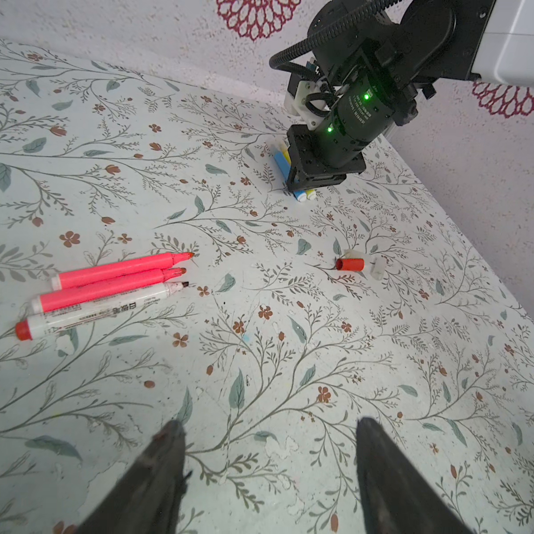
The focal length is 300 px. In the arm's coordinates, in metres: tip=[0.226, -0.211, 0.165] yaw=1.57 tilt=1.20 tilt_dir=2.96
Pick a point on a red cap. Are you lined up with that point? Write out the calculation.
Red cap: pixel (21, 329)
Where the gripper would land if it went straight down: (175, 489)
Error right in the image ≈ -0.124 m
Error up in the image ≈ 0.083 m
Image right, in the arm's axes = (cos(yaw), sin(yaw)) = (cos(1.57), sin(1.57)) = (0.001, 1.000)
Image up, in the arm's axes = (-sin(yaw), cos(yaw)) = (-1.000, 0.001)
Move = error right × image right + error up × image up = -0.124 × (0.001, 1.000) + 0.083 × (-1.000, 0.001) = (-0.083, -0.124) m
Goal = tip + move = (0.226, -0.211) + (-0.083, -0.124) = (0.143, -0.335) m
Length of the move = √((-0.083)² + (-0.124)²) = 0.149 m
Lined up (within 0.02 m)? 0.149 ≥ 0.02, so no
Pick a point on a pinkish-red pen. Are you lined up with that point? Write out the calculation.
Pinkish-red pen: pixel (69, 297)
Where the gripper would land if it went straight down: (175, 489)
Error right in the image ≈ -0.105 m
Error up in the image ≈ 0.113 m
Image right, in the arm's axes = (cos(yaw), sin(yaw)) = (cos(1.57), sin(1.57)) = (0.001, 1.000)
Image up, in the arm's axes = (-sin(yaw), cos(yaw)) = (-1.000, 0.001)
Move = error right × image right + error up × image up = -0.105 × (0.001, 1.000) + 0.113 × (-1.000, 0.001) = (-0.113, -0.105) m
Goal = tip + move = (0.226, -0.211) + (-0.113, -0.105) = (0.113, -0.316) m
Length of the move = √((-0.113)² + (-0.105)²) = 0.154 m
Lined up (within 0.02 m)? 0.154 ≥ 0.02, so no
